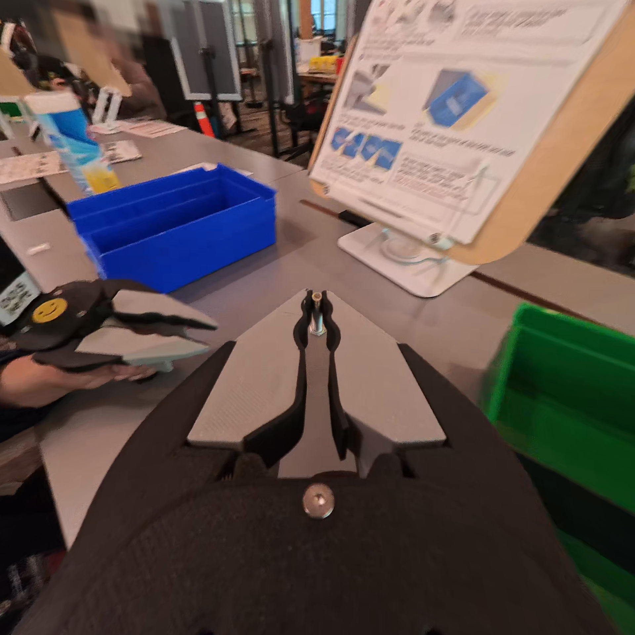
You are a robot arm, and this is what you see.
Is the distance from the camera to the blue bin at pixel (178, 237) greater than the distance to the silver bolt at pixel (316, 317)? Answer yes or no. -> yes
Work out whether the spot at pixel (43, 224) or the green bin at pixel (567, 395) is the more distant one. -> The spot at pixel (43, 224) sits farther back.
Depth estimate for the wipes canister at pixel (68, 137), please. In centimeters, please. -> Approximately 56.8 cm.
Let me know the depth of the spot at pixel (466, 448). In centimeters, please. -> 6.3 cm from the camera.
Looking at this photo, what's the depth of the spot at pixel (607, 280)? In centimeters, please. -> Approximately 44.3 cm.
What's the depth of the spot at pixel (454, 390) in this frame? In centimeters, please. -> It's about 7.8 cm away.
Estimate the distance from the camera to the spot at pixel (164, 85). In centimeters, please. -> I'd estimate 174.4 cm.
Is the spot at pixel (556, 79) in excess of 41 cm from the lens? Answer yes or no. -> no
